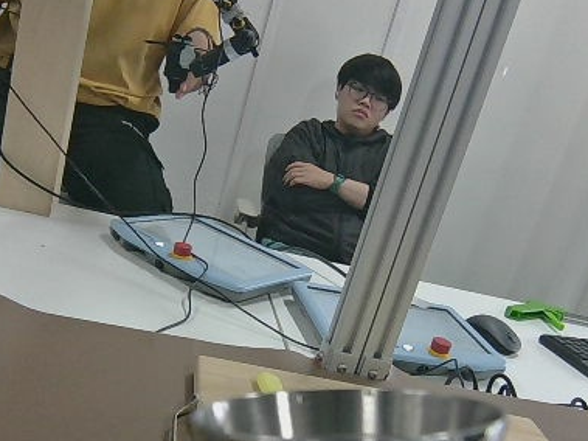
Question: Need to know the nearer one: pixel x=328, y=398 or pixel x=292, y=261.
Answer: Pixel x=328, y=398, by the look of it.

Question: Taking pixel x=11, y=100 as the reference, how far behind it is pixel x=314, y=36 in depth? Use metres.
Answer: Around 1.35 meters deeper.

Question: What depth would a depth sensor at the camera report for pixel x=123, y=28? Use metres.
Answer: Maybe 1.56 meters.

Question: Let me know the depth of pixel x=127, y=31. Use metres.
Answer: That's 1.56 meters.

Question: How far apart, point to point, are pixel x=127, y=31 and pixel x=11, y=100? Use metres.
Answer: About 0.46 meters apart.

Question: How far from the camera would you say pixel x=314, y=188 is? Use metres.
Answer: Somewhere near 2.14 meters.

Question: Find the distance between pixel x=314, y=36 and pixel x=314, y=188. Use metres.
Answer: approx 0.65 meters

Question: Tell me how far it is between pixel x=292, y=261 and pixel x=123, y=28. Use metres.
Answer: Close to 0.67 meters.

